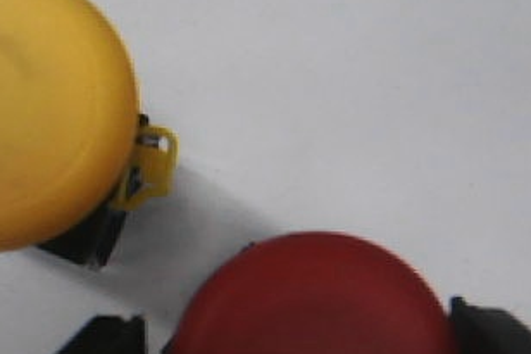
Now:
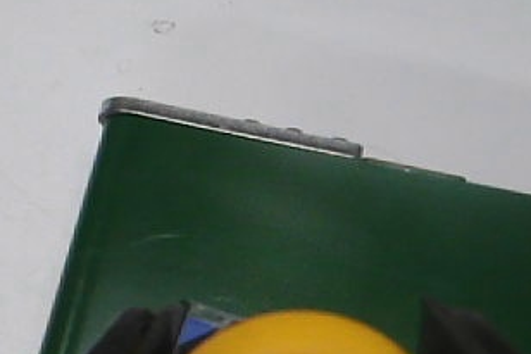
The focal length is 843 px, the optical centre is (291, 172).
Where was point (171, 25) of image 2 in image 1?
out of view
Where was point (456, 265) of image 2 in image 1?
out of view
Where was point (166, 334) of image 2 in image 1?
on the gripper
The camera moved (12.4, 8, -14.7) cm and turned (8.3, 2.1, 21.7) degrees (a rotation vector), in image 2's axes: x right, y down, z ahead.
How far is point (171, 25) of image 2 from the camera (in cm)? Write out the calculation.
Match in image 1: out of view, so can't triangulate
Depth ≈ 34.2 cm
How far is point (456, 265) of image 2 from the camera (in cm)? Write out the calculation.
Match in image 1: out of view, so can't triangulate
Depth ≈ 24.7 cm
